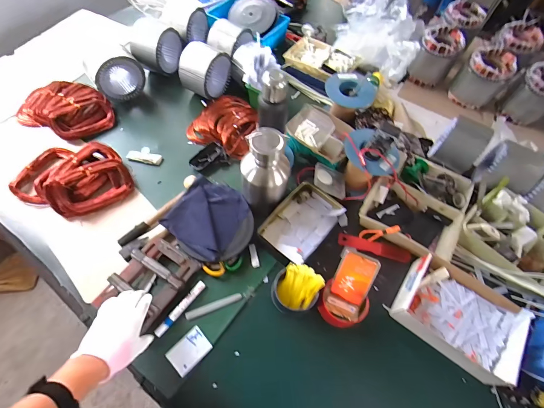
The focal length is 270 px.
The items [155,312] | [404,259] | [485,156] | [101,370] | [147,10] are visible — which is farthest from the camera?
[147,10]

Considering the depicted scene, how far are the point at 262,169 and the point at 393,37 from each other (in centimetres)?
90.7

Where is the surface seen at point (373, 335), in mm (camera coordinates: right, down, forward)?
(246, 321, 667)

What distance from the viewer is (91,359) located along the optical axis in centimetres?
43.0

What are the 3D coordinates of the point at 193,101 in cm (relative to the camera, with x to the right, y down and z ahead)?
(-29.1, -37.8, 100.9)

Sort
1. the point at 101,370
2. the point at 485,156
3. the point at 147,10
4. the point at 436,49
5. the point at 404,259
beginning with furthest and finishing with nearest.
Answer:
the point at 147,10
the point at 436,49
the point at 485,156
the point at 404,259
the point at 101,370

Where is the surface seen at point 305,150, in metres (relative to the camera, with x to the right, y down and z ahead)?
(0.106, -0.168, 0.857)

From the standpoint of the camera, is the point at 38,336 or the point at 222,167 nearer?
the point at 222,167

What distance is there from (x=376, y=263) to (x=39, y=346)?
150.6 centimetres

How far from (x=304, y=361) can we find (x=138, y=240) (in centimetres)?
49.9

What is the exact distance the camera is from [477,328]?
2.069ft

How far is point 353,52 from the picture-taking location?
106.0cm

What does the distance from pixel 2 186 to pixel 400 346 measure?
45.89 inches

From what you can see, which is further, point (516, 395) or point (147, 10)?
point (147, 10)

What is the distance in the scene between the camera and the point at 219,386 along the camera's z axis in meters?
0.574

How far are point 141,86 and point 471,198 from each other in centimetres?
112.3

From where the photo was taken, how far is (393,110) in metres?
1.028

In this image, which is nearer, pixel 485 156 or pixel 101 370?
pixel 101 370

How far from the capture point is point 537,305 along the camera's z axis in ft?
2.243

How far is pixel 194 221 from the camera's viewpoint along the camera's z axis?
2.231 feet

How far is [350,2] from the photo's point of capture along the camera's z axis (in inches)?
47.65

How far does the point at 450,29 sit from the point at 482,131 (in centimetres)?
49.1

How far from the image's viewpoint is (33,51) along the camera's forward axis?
1.035m
